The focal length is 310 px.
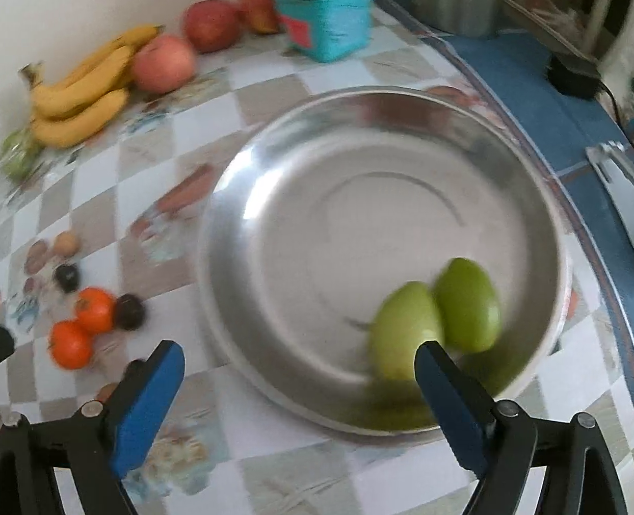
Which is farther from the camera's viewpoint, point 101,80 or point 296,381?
point 101,80

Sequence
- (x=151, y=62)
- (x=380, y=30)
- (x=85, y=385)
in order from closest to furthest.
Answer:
1. (x=85, y=385)
2. (x=151, y=62)
3. (x=380, y=30)

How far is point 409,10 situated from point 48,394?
613 mm

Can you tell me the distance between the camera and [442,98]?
0.20 m

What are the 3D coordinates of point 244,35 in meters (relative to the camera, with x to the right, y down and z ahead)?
(-0.090, -0.293, 0.328)

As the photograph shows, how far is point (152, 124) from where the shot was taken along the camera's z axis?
276mm

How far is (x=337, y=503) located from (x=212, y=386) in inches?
4.34

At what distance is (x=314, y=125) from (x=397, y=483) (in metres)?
0.25

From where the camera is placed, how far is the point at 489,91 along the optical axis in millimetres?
246

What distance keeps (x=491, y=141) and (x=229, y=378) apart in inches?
9.64

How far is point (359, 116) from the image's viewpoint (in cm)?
22.3

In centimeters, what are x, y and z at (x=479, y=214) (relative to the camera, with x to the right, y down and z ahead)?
(11.7, -3.1, 20.1)

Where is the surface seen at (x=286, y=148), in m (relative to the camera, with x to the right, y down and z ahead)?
(-0.022, -0.081, 0.222)

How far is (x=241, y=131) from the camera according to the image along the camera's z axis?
0.830 ft

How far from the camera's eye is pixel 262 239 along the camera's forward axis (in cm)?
21.2

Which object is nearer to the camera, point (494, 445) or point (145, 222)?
point (494, 445)

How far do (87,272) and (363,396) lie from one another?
24.7cm

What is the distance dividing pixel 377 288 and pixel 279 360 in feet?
0.24

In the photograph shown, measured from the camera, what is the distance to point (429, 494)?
0.464 ft

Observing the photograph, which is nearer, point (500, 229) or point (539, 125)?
point (500, 229)

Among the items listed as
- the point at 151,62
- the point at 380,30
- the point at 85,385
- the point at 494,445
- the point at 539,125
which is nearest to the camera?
the point at 494,445

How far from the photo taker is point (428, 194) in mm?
213

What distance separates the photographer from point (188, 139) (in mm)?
258
